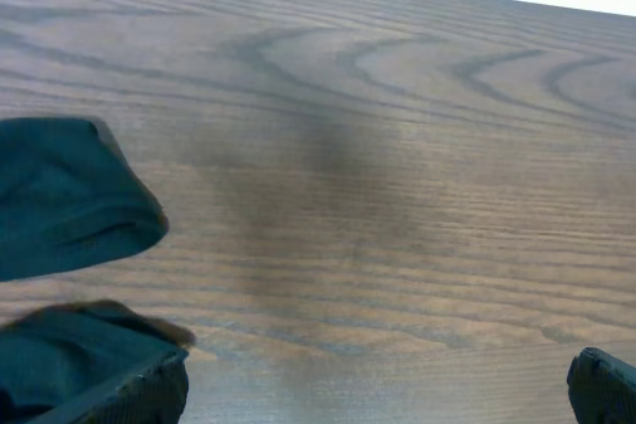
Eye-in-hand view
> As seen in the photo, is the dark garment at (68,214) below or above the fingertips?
above
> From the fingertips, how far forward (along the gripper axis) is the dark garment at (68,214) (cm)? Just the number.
16.6
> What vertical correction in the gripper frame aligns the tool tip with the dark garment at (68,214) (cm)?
3.5 down
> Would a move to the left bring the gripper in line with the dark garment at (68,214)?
yep
